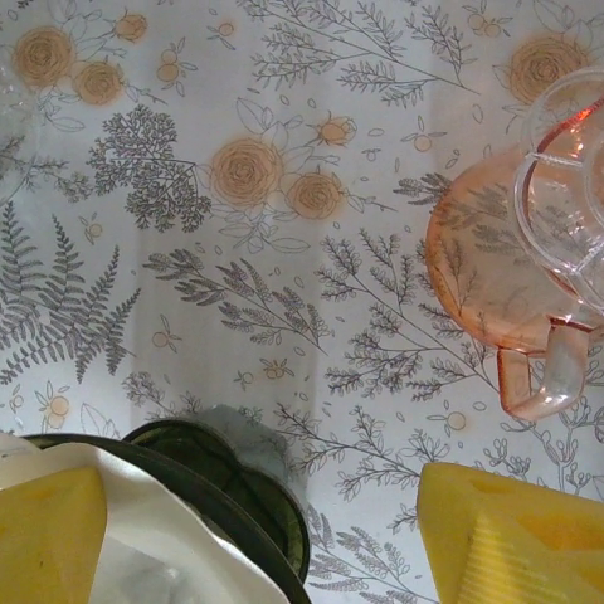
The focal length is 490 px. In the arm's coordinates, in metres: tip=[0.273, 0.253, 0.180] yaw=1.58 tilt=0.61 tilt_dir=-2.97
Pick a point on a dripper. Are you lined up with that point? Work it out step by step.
Dripper: at (277, 505)
Spot straight below the gripper: (292, 420)
Gap right in the picture ≈ -0.002 m
Gap up in the picture ≈ -0.020 m
Picture right, in the arm's axes = (cos(yaw), sin(yaw)) = (cos(1.58), sin(1.58)) = (-0.009, 1.000)
Picture up, in the arm's axes = (-sin(yaw), cos(yaw)) = (-1.000, -0.009)
Move = gap right × picture right + gap up × picture up = -0.002 × (-0.009, 1.000) + (-0.020) × (-1.000, -0.009) = (0.020, -0.002) m
New position = tip + move = (0.273, 0.253) + (0.020, -0.002) = (0.293, 0.251) m
Length of the move = √(0.020² + (-0.002)²) = 0.02010 m
Lined up (within 0.02 m)? 0.02010 ≥ 0.02, so no
